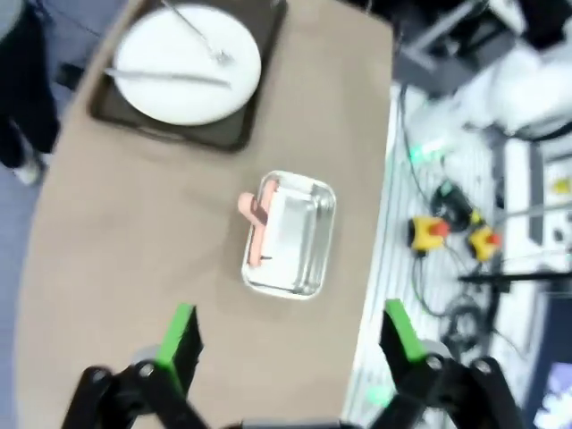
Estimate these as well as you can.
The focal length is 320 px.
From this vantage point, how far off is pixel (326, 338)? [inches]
around 21.3 inches
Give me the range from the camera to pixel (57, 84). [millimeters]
around 1178 millimeters
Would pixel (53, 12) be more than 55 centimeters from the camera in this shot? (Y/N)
Y
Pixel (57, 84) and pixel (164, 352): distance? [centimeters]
around 165.0 centimeters
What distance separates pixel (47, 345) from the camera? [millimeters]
around 399 millimeters
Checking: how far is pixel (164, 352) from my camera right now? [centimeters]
around 10.1 centimeters
